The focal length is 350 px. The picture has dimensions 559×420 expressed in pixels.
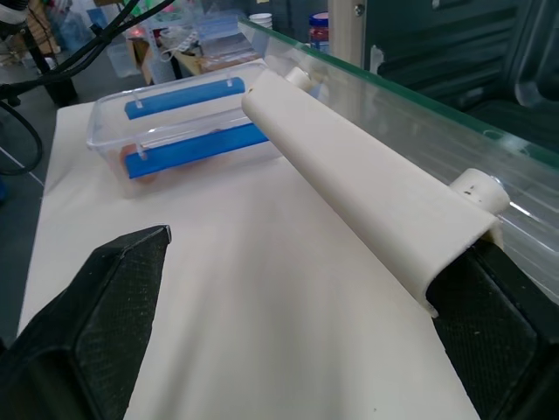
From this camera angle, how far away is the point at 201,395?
0.608ft

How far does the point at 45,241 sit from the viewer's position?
30.8 centimetres

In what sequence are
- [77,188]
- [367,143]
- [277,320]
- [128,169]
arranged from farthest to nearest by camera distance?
[77,188]
[128,169]
[277,320]
[367,143]

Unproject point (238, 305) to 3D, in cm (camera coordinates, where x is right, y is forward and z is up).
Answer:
(-2.3, 22.8, -6.4)

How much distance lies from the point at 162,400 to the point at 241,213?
0.523 ft

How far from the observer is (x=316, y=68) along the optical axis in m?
0.155

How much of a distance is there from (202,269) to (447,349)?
20.4 centimetres

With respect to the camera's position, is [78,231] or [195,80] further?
[195,80]

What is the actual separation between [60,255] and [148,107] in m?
0.205

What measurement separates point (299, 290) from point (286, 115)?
13.6cm

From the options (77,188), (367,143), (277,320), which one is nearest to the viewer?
(367,143)

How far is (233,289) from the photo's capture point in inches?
9.44

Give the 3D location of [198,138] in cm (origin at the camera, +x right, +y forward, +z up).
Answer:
(-7.0, 32.0, 6.4)

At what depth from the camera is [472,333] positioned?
0.224 feet

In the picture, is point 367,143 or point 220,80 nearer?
point 367,143

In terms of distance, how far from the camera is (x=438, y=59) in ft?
0.904

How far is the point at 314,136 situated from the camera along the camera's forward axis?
11.5cm

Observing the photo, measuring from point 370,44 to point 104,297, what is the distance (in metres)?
0.244

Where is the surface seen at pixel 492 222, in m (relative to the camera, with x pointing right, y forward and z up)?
(0.043, 0.068, -0.003)

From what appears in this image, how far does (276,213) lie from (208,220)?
0.060 metres

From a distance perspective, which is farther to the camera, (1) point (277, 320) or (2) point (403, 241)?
(1) point (277, 320)

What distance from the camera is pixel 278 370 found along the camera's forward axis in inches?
7.51

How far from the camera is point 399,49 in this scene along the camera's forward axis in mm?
254
